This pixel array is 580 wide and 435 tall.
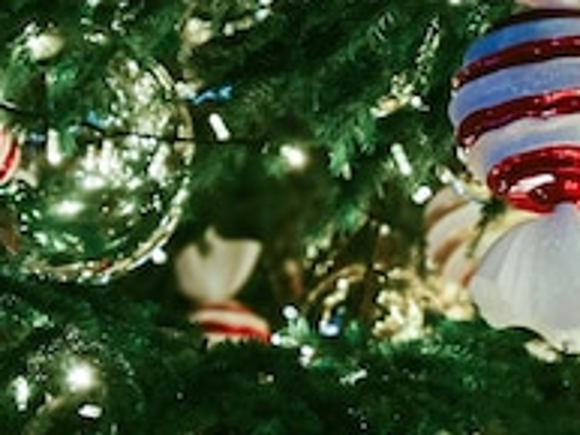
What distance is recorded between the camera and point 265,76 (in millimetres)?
2875

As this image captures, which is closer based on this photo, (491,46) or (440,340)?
(491,46)

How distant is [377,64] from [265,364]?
47 centimetres

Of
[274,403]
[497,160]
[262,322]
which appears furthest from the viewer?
[262,322]

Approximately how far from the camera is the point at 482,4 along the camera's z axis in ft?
9.47

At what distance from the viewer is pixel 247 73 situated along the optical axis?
2.90 m

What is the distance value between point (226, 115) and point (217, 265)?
203 cm

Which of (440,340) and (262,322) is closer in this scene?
(440,340)

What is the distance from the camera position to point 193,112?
11.0 ft

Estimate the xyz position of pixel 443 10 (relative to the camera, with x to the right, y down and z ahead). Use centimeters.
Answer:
(17, -23, 289)

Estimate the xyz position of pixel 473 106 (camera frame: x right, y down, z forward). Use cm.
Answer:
(19, -11, 263)

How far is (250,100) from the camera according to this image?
2.91 meters

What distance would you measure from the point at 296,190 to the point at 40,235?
10.2 ft

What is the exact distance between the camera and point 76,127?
2.74m

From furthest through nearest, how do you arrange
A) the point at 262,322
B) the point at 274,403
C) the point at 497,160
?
the point at 262,322 > the point at 274,403 > the point at 497,160

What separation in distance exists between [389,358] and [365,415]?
0.56 ft

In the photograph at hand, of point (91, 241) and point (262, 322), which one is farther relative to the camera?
point (262, 322)

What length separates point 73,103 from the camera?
2.74 m

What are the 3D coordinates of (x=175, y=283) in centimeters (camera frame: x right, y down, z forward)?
(-22, 13, 502)

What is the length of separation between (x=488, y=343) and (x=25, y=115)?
0.96m

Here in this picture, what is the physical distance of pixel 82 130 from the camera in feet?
8.97

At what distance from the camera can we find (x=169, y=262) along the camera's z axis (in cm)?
504

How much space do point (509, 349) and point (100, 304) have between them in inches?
32.0
